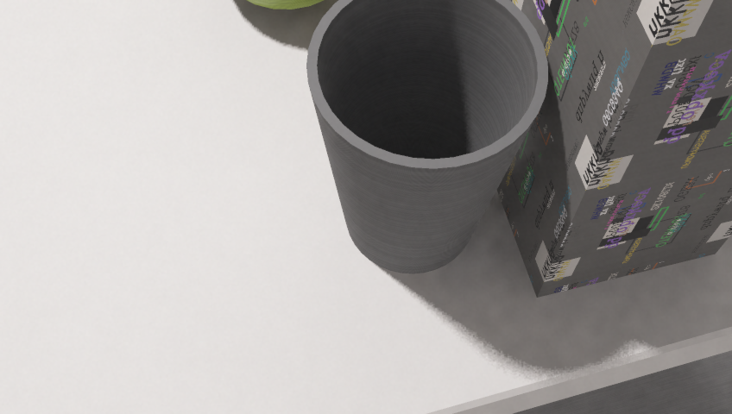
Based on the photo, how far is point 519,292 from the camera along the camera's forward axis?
0.34 m

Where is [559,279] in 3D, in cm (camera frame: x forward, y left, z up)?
(32.3, -6.7, -2.5)

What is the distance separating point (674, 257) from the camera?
0.33 metres

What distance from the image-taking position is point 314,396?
0.32m

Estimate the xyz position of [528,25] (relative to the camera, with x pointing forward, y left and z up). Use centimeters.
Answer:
(27.3, -4.7, 5.3)

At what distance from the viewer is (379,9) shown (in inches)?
11.30

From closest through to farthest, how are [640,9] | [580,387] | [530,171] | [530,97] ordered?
[640,9] < [530,97] < [530,171] < [580,387]

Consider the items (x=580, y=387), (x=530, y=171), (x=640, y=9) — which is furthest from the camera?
(x=580, y=387)

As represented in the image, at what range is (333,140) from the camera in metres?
0.27

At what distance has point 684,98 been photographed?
23.0 centimetres

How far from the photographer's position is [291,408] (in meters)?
0.32

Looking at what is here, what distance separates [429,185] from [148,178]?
0.14m

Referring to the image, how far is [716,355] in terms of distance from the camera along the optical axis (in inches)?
40.50

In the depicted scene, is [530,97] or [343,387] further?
[343,387]

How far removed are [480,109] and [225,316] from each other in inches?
4.50

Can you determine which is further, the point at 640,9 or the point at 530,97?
the point at 530,97

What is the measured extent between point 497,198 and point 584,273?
0.05m

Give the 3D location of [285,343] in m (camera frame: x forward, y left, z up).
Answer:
(0.326, 0.028, -0.048)

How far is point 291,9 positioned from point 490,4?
0.395ft

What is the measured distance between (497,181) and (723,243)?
11.2cm

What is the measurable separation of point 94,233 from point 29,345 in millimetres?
46

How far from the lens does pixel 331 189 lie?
0.35 m
